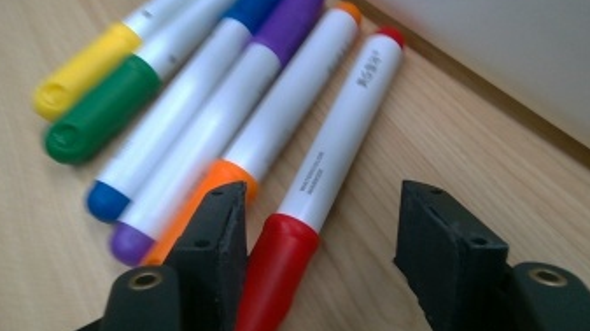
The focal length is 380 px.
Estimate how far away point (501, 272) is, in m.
0.067
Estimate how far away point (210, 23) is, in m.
0.157
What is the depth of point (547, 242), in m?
0.118
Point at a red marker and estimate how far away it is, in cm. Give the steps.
Pixel: (282, 251)
Edge pixels: (284, 199), (325, 218)
Size in the image = √((325 − 284)² + (218 − 199)²) = 45 px
Actual size ≈ 1.3 cm
Depth = focal length × actual size / size in the image = 380 × 1.3 / 45 = 11.0 cm
